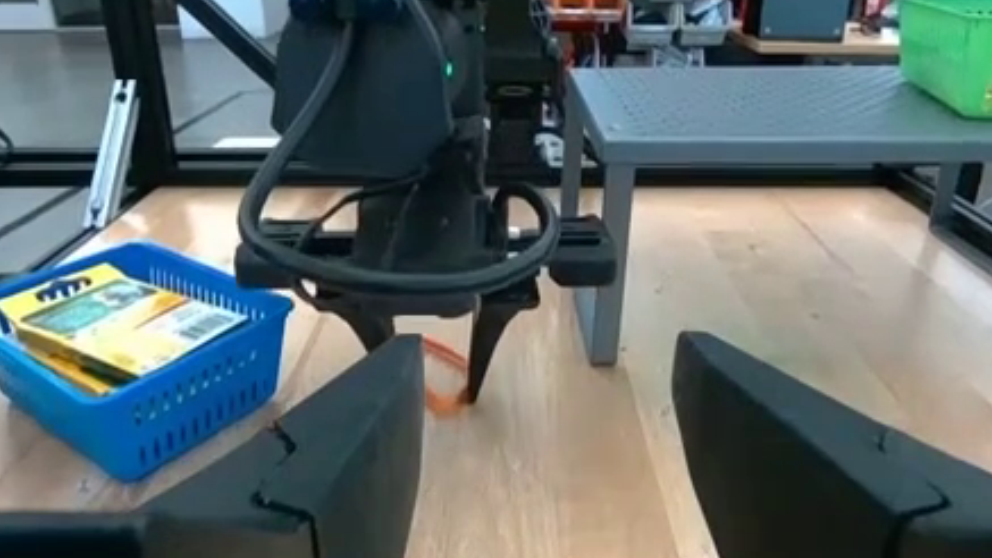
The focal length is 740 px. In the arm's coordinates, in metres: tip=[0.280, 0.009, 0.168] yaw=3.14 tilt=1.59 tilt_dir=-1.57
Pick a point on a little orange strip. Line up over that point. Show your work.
Little orange strip: at (446, 366)
Spot straight below the gripper: below the image
Gap right in the image ~ -0.028 m
Gap up in the image ~ 0.281 m
Image right, in the arm's axes = (cos(yaw), sin(yaw)) = (cos(3.14), sin(3.14)) = (-1.000, 0.002)
Image up, in the arm's axes = (-sin(yaw), cos(yaw)) = (-0.002, -1.000)
Move = gap right * image right + gap up * image up = -0.028 * (-1.000, 0.002) + 0.281 * (-0.002, -1.000) = (0.027, -0.281) m
New position = tip + move = (0.280, 0.009) + (0.027, -0.281) = (0.307, -0.272) m
Distance to move = sqrt(0.027**2 + (-0.281)**2) = 0.282 m
Lined up to begin with (within 0.02 m)? 0.282 >= 0.02, so no
